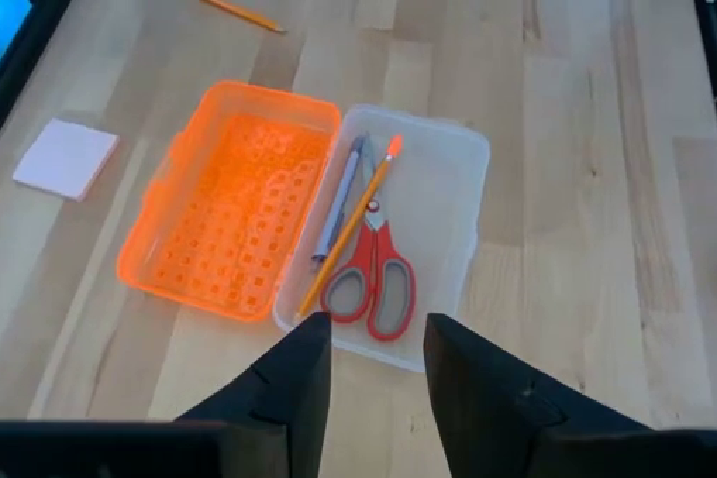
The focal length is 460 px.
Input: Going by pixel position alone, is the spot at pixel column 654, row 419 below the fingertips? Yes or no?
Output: Yes.
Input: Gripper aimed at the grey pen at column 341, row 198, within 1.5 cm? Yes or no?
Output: No
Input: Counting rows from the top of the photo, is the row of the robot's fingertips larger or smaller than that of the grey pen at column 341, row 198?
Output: The row number is larger for the robot's fingertips.
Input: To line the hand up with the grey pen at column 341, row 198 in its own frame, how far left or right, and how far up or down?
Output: Move 8 mm to the left and 33 mm down.
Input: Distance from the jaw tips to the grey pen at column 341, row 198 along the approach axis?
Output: 304 mm in the pointing direction.
